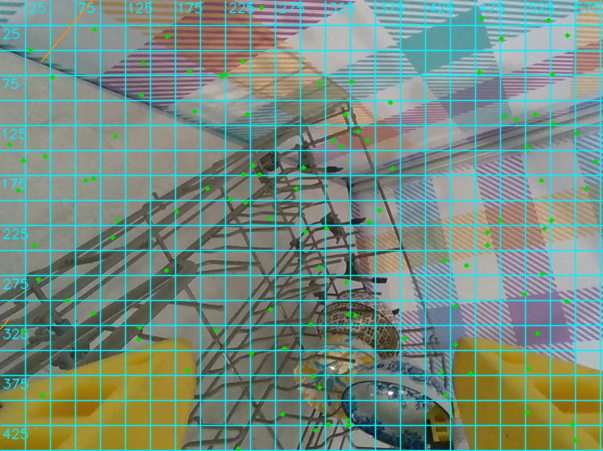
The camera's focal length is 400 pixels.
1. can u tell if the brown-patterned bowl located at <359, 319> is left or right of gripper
right
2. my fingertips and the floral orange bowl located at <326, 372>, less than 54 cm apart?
Yes.
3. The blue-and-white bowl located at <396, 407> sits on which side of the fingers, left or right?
right
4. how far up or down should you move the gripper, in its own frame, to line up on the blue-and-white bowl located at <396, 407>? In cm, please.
down: 28.5
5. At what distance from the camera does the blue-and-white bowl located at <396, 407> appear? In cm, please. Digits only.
40.3
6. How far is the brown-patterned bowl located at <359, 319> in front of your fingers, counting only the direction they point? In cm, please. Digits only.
32.9
